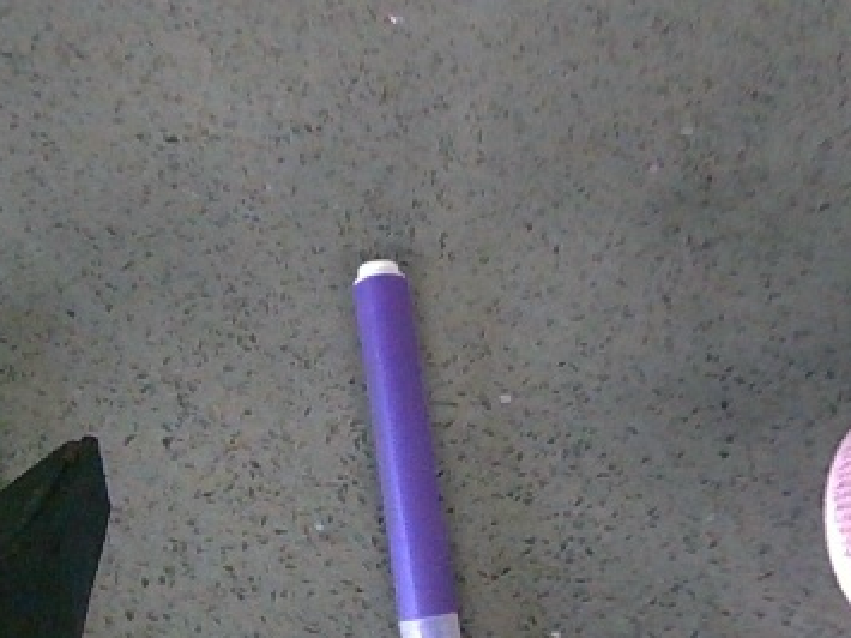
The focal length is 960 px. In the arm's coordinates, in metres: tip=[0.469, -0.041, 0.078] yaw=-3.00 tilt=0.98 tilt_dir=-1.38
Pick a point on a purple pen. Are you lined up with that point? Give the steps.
Purple pen: at (401, 459)
Spot straight below the gripper: (455, 636)
Error right in the picture ≈ -0.014 m
Error up in the picture ≈ 0.044 m
Picture right, in the arm's axes = (cos(yaw), sin(yaw)) = (cos(-3.00), sin(-3.00)) = (-0.990, -0.141)
Picture up, in the arm's axes = (-sin(yaw), cos(yaw)) = (0.141, -0.990)
Move = error right × picture right + error up × picture up = -0.014 × (-0.990, -0.141) + 0.044 × (0.141, -0.990) = (0.020, -0.042) m
Goal = tip + move = (0.469, -0.041) + (0.020, -0.042) = (0.489, -0.083) m
Distance to move = √(0.020² + (-0.042)²) = 0.047 m
Lined up (within 0.02 m)? 0.047 ≥ 0.02, so no
